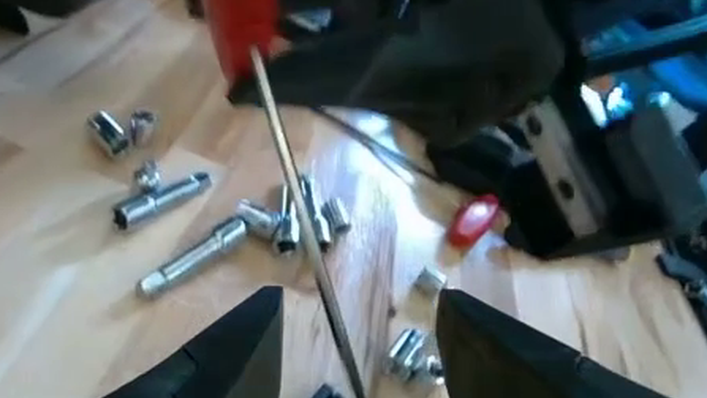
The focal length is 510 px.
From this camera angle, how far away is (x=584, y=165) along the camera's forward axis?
0.151 metres

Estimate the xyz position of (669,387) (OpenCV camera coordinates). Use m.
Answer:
(0.221, 0.133, 0.376)

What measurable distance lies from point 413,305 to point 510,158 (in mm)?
182

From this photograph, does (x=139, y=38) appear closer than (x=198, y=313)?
No

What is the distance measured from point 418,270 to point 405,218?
0.162ft

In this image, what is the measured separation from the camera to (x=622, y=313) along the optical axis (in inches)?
16.43

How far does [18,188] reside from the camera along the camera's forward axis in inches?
10.23

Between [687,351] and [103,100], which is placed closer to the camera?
[103,100]

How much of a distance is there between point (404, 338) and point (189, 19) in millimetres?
353

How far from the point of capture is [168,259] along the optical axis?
27.0cm

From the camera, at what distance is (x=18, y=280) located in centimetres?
22.4

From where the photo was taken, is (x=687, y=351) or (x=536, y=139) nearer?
(x=536, y=139)

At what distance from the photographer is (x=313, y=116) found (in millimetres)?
436

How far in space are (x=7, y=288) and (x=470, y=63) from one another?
0.723 ft

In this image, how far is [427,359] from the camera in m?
0.277

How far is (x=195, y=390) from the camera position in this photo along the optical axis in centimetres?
6.0

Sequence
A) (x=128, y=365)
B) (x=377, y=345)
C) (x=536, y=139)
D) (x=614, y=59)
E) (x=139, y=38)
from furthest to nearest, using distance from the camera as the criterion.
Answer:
(x=614, y=59) → (x=139, y=38) → (x=377, y=345) → (x=128, y=365) → (x=536, y=139)

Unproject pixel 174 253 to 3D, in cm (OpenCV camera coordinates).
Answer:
(-9.9, 3.0, 27.4)

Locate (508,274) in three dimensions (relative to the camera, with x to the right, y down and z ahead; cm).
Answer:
(11.4, 5.6, 39.2)

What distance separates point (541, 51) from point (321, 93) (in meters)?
0.056

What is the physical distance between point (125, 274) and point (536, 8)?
21.9 centimetres

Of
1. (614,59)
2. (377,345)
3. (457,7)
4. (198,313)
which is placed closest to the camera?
(457,7)

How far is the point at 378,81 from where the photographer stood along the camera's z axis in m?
0.141
